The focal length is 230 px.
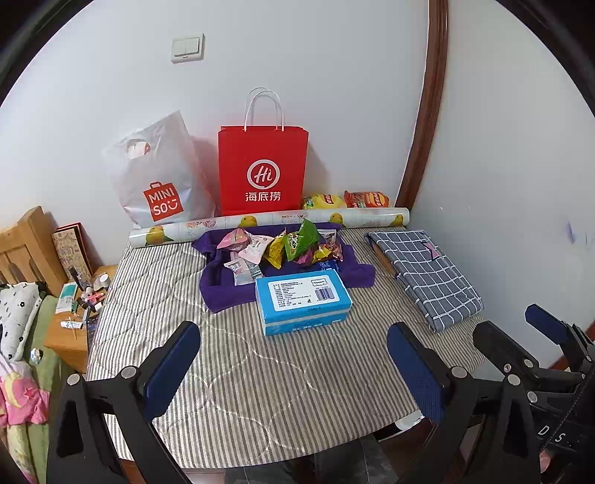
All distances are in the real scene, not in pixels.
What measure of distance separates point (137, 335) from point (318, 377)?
1.095 feet

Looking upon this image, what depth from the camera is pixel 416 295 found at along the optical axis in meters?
0.46

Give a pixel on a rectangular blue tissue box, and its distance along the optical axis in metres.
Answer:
(303,300), 0.377 metres

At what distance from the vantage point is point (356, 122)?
62.8cm

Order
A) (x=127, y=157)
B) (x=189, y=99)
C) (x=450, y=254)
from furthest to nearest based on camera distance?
(x=450, y=254) > (x=189, y=99) > (x=127, y=157)

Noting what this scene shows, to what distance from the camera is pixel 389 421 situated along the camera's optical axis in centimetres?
26.8

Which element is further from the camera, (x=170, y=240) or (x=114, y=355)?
(x=170, y=240)

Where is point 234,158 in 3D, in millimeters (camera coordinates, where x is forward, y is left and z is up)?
(512, 146, 244)

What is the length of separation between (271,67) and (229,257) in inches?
20.81

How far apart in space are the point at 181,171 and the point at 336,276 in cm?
42.1

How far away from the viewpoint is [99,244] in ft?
2.08

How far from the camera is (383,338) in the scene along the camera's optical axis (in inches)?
15.46

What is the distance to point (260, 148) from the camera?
51.2 cm

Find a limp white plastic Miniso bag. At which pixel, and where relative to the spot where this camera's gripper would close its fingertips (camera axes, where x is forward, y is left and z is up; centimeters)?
(160, 179), offset (32.3, 31.6, 22.2)

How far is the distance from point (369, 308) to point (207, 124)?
62.5 cm

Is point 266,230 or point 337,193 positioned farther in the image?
point 337,193

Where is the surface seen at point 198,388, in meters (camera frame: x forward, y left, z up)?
(0.286, 0.145, -0.199)

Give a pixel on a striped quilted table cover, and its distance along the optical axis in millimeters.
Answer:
(260, 391), 300 millimeters

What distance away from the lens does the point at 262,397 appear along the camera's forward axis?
29.3 cm

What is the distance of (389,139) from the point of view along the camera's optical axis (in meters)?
0.69
